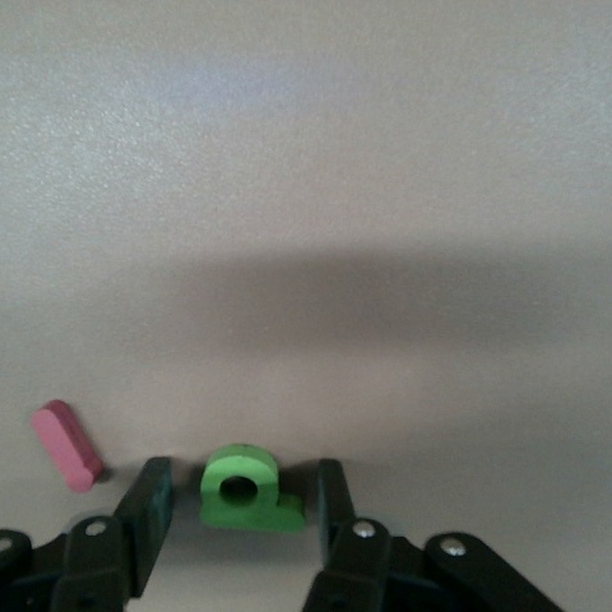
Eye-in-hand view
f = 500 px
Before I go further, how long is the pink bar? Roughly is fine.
Approx. 28 mm.

